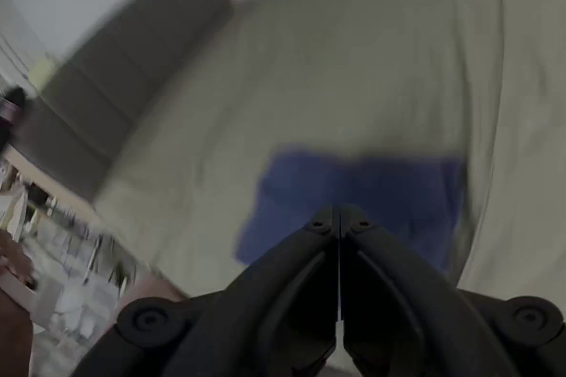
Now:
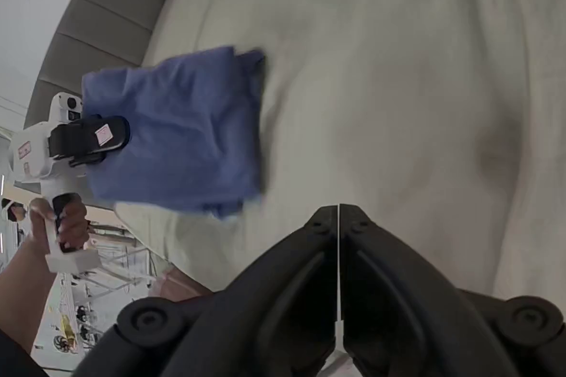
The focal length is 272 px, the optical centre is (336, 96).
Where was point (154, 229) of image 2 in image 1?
[147, 236]
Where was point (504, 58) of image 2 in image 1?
[476, 191]
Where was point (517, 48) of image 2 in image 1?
[485, 186]
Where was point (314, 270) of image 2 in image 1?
on the gripper
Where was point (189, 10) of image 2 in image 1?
[232, 67]
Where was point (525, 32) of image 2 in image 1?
[493, 177]
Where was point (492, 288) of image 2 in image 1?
hidden
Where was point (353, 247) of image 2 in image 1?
on the gripper
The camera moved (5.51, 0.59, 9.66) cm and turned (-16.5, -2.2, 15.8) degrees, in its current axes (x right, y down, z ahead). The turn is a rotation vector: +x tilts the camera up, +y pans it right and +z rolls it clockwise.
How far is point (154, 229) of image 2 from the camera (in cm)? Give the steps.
Match in image 1: (147, 236)
Lens distortion: too large to triangulate
Depth by eye ≈ 37.5 cm
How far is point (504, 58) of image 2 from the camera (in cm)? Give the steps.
Match in image 1: (476, 191)
Lens distortion: too large to triangulate
Depth by eye ≈ 14.6 cm
